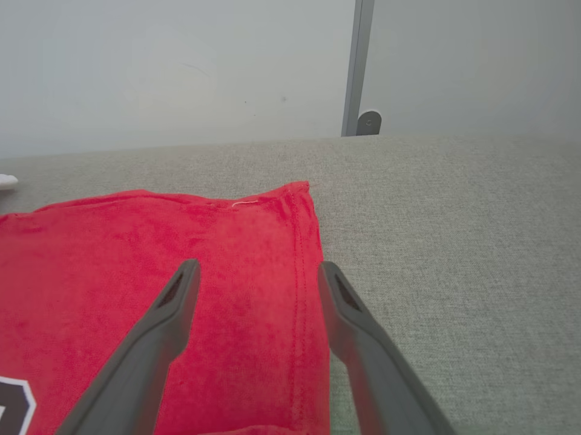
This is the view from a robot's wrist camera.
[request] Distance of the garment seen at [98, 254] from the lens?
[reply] 20.0 cm.
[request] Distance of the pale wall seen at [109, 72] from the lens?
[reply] 46.7 cm.
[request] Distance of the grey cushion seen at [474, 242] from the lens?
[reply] 21.5 cm.
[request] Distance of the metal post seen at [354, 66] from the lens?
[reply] 49.3 cm.
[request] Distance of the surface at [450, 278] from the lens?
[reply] 19.5 cm.
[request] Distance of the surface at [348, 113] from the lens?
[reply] 54.5 cm.
